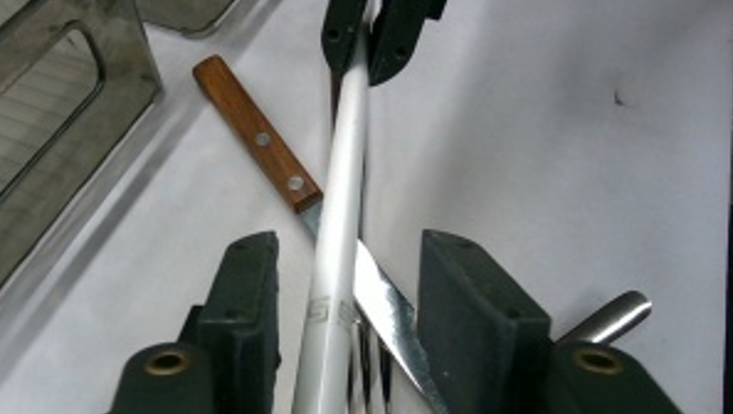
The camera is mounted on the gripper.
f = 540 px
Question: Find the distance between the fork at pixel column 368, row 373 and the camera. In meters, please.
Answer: 0.176

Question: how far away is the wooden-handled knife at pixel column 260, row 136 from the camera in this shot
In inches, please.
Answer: 8.7

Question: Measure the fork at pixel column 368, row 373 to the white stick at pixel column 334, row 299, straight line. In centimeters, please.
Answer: 7.3

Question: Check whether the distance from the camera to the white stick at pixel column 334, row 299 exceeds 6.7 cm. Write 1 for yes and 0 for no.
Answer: 1

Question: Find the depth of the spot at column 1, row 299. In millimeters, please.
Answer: 185

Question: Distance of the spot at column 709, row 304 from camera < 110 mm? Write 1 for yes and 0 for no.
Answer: 0

